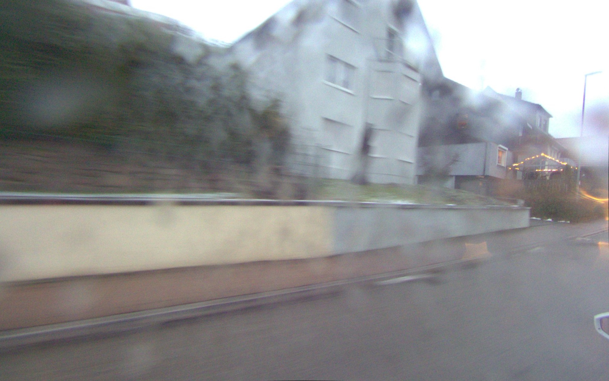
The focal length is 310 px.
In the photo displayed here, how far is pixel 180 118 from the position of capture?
7.08 metres

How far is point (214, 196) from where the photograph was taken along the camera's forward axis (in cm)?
639

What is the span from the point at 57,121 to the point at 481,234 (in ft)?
39.7

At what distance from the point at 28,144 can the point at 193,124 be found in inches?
126

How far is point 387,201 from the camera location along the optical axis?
8.47 metres

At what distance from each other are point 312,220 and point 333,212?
21.2 inches

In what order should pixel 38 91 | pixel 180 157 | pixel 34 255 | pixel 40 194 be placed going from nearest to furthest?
pixel 34 255, pixel 40 194, pixel 38 91, pixel 180 157

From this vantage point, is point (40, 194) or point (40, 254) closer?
point (40, 254)

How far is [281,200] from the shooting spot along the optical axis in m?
6.49

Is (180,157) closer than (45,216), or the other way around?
(45,216)

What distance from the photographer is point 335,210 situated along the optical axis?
264 inches

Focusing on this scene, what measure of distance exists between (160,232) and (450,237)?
820 centimetres

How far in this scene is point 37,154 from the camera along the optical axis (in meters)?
6.30

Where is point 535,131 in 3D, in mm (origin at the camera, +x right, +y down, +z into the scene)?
(21405, -5468, 29207)

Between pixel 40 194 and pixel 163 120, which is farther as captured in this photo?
pixel 163 120

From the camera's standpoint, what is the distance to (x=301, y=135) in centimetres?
1238

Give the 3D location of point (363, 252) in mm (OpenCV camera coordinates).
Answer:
(1297, 1296, 7105)

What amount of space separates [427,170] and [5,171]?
13785mm

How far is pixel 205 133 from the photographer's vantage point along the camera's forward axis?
24.0 ft

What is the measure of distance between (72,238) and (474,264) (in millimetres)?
7976

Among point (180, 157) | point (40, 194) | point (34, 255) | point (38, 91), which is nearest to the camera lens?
point (34, 255)

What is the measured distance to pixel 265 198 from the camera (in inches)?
251

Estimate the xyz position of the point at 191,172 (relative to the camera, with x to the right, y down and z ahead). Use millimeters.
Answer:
(-2803, -483, 7591)
